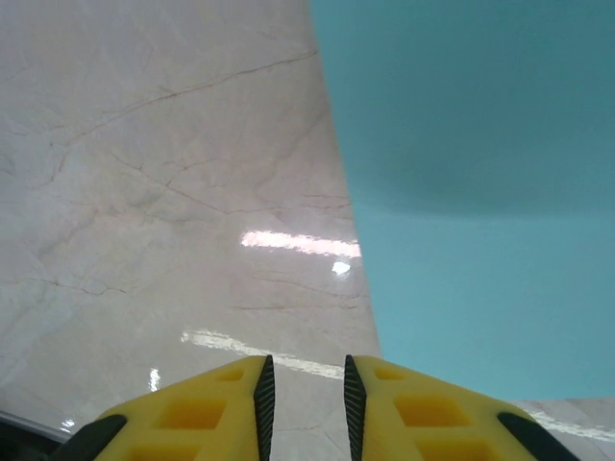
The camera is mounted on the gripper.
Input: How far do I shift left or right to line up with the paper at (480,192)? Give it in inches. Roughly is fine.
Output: Probably 2 inches right.
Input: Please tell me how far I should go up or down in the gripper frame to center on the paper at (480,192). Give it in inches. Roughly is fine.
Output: You'd move 1 inch up.
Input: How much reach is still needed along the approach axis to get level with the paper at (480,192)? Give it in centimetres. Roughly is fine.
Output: Still 5 centimetres.
